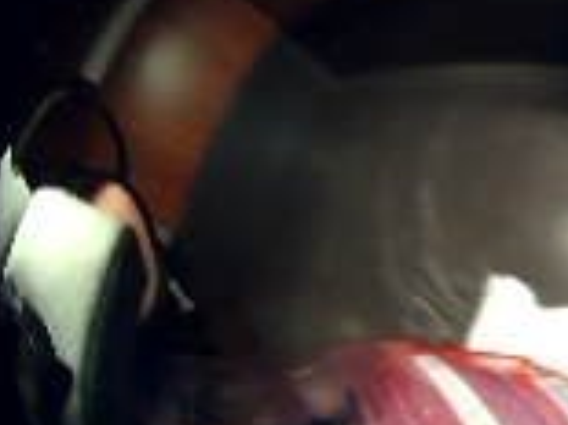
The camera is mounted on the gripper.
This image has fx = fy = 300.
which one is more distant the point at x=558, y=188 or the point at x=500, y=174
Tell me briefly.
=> I think the point at x=500, y=174.
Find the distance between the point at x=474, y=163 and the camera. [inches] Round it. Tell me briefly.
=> It's 12 inches away.
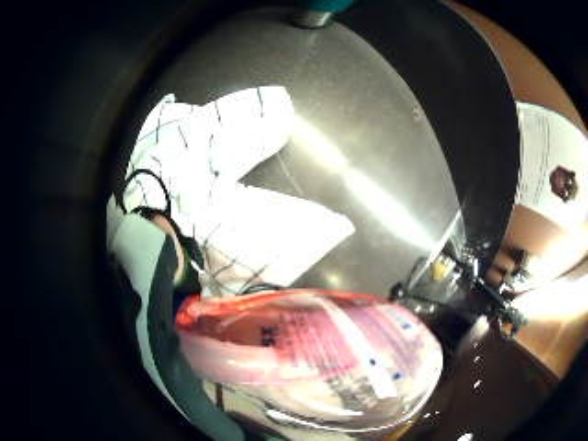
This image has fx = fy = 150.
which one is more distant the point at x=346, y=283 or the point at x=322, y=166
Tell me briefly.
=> I think the point at x=346, y=283.
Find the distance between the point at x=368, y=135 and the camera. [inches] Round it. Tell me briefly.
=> It's 9 inches away.
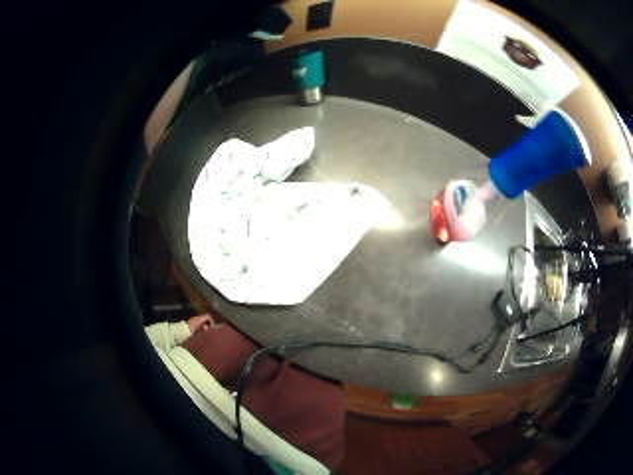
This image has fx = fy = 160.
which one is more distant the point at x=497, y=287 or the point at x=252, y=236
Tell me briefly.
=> I think the point at x=497, y=287.
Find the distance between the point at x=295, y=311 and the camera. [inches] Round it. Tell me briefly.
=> It's 9 inches away.
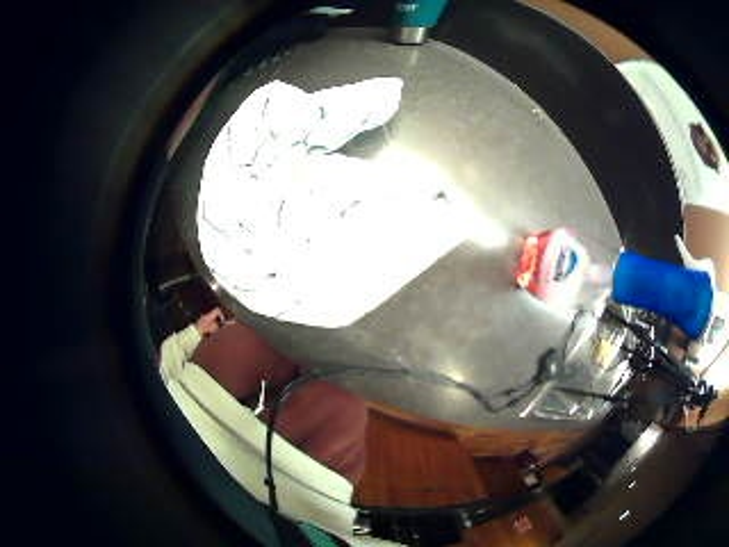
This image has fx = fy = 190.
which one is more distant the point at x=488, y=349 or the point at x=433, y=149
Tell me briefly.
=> I think the point at x=488, y=349.
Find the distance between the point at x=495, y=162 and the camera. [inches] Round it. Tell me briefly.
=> It's 9 inches away.
